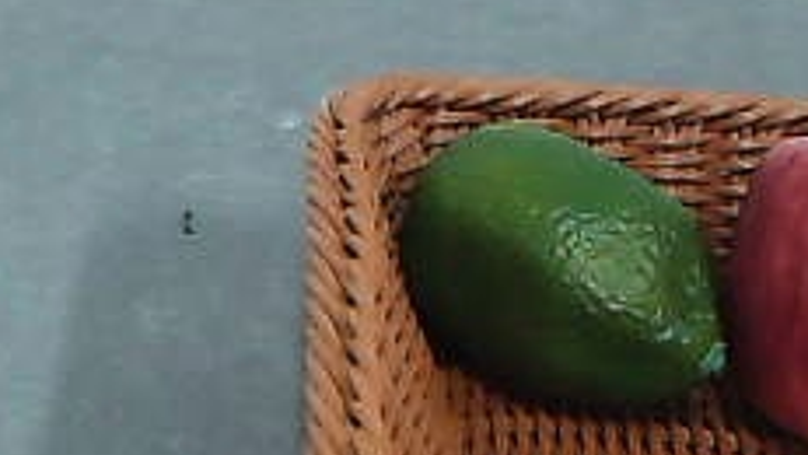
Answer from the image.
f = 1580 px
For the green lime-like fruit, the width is 8.1 cm.
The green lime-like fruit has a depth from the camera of 34.9 cm.
